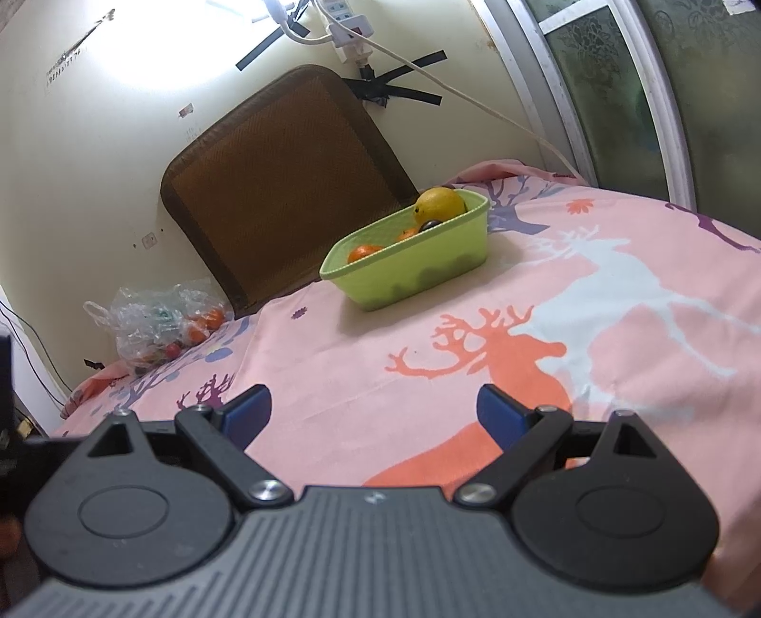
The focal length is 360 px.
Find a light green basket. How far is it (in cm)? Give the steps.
Position in the image: (428, 275)
Opposite edges: (335, 284), (488, 211)
Span in the image = sqrt((488 - 335)^2 + (284 - 211)^2) = 170 px
True span ≈ 14.8 cm
Distance from the camera = focal length * true span / span in the image = 360 * 14.8 / 170 = 31.3 cm
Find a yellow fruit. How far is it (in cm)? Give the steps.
Position in the image: (438, 203)
Opposite edges: (414, 213), (461, 196)
Span in the image = sqrt((461 - 414)^2 + (213 - 196)^2) = 50 px
True span ≈ 5.6 cm
Distance from the camera = focal length * true span / span in the image = 360 * 5.6 / 50 = 40.3 cm
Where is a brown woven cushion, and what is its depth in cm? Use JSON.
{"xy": [285, 180], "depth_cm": 54.1}
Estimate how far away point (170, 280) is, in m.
0.607
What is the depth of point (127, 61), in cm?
43.7
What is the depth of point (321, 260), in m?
0.581
